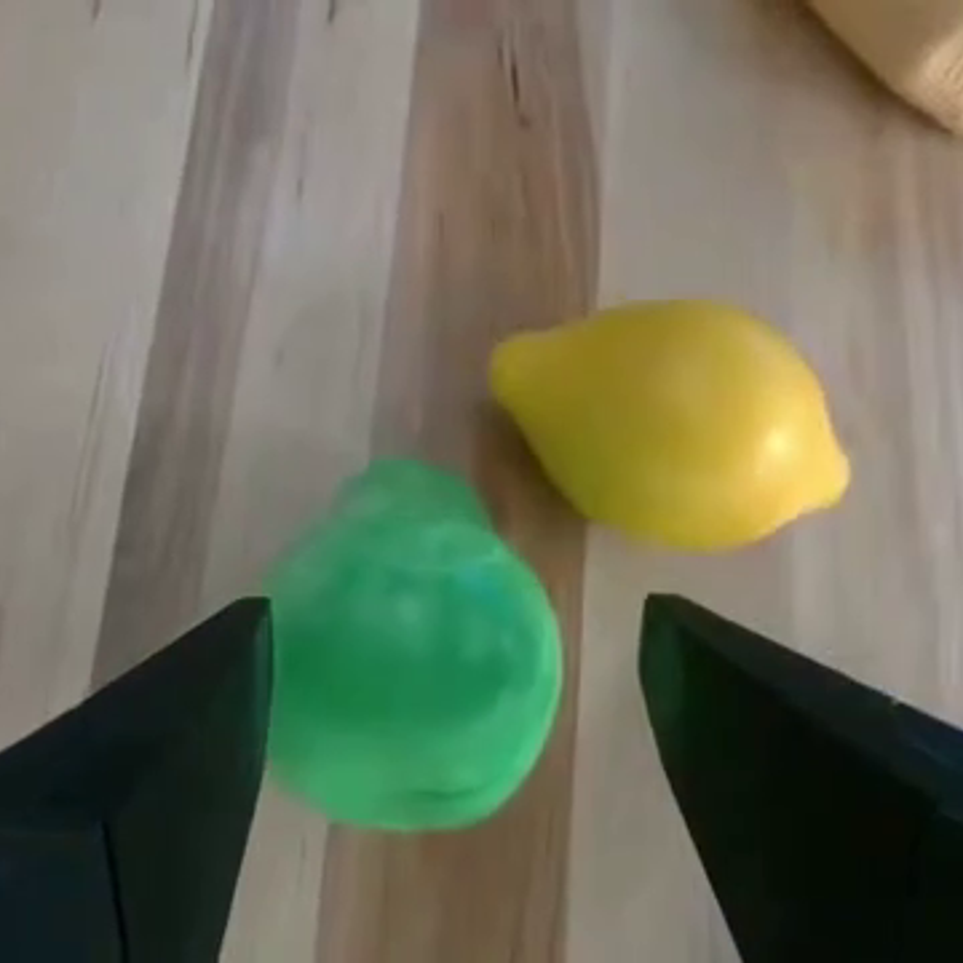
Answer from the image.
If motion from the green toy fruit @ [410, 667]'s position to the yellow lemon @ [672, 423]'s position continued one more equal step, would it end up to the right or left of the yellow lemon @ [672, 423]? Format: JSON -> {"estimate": "right"}
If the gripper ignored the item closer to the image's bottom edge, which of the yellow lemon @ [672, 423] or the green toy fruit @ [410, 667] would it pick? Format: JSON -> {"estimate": "the yellow lemon"}
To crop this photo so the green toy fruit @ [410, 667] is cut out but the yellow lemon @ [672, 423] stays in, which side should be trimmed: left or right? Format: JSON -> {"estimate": "left"}
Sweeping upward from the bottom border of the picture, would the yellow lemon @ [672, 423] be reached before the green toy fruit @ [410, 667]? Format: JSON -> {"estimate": "no"}
